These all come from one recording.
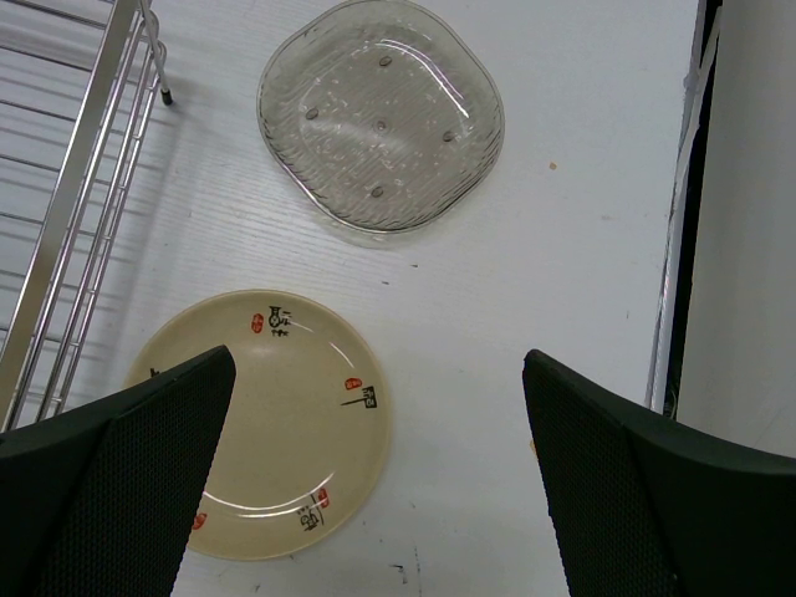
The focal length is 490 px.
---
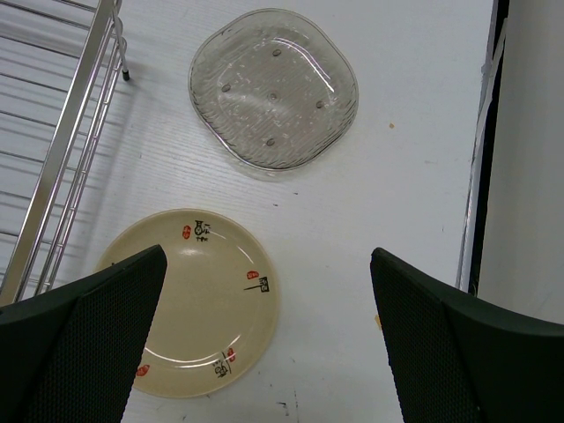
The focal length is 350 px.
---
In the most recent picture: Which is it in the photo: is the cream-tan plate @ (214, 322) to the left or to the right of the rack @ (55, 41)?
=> Right
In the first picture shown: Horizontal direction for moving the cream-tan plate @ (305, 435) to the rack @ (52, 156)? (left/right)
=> Left
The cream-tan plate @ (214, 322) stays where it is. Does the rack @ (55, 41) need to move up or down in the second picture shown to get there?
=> Down
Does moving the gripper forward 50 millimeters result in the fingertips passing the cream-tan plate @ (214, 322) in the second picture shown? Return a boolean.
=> True
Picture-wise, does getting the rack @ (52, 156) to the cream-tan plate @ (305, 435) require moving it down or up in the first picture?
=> Down
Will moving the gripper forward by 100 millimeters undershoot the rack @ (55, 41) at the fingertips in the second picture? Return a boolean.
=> True
